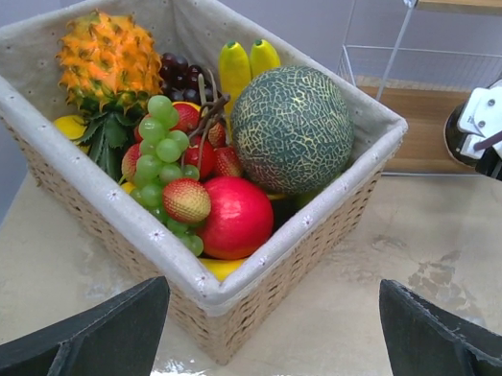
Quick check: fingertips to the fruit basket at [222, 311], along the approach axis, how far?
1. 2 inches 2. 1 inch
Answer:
1.
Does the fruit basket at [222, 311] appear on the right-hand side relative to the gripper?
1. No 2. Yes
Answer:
1.
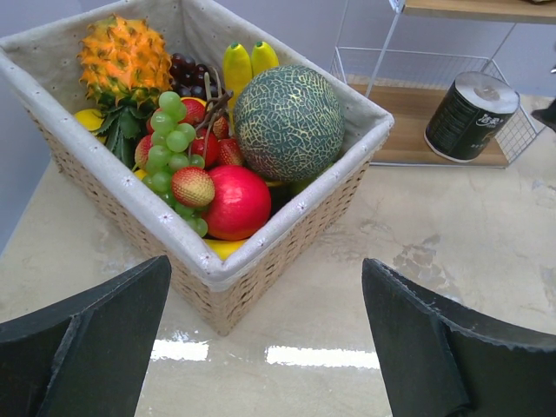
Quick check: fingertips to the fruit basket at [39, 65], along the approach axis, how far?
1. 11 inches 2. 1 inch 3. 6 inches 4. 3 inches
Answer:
1.
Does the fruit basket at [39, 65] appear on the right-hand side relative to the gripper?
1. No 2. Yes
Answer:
1.
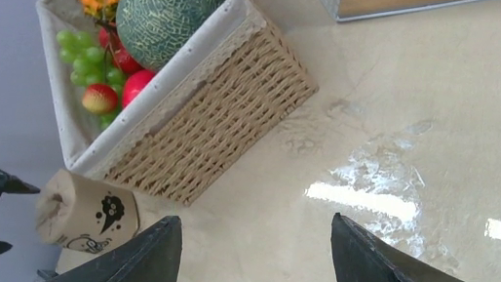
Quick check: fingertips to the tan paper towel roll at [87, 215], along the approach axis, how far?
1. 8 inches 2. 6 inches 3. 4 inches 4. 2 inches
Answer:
1.
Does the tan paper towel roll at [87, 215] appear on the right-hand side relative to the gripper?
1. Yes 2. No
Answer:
2.
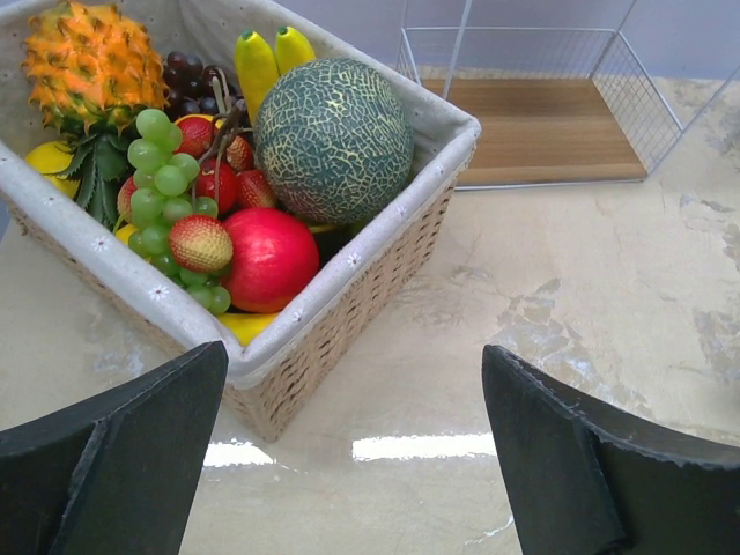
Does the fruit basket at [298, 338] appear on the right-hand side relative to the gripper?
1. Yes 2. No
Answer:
2.
